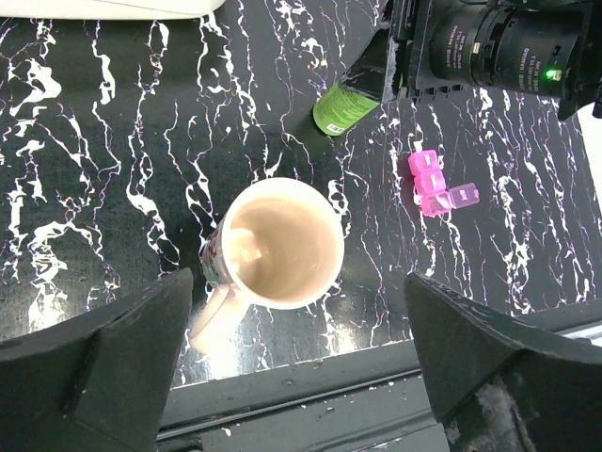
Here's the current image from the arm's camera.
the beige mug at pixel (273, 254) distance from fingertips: 225 mm
